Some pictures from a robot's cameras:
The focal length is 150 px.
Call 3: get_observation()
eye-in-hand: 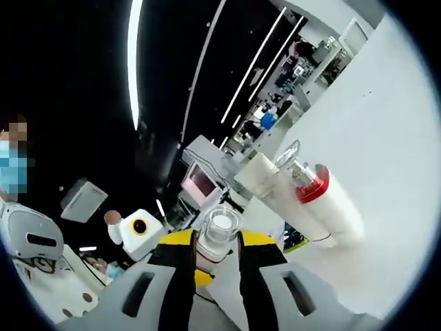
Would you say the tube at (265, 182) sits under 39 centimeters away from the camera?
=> Yes
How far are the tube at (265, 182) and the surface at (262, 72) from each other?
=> 573.4 centimeters
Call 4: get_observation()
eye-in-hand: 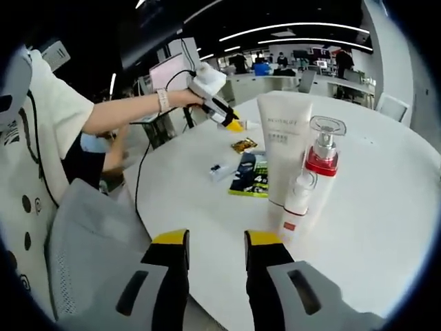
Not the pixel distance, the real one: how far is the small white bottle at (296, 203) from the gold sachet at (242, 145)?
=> 31.1 centimeters
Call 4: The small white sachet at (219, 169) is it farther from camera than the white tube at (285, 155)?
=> Yes
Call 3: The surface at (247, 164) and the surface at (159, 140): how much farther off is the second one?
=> 56.2 centimeters
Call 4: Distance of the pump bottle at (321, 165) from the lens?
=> 11.8 centimeters
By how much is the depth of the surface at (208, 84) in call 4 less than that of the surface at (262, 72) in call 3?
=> 410.8 centimeters
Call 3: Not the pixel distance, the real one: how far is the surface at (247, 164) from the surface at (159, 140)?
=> 67.6 centimeters
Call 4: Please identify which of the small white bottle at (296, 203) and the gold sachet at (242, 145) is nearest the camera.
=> The small white bottle
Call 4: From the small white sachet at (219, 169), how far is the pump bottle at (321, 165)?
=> 26.5 centimeters
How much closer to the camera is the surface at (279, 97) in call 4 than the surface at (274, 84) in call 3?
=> 414.3 centimeters
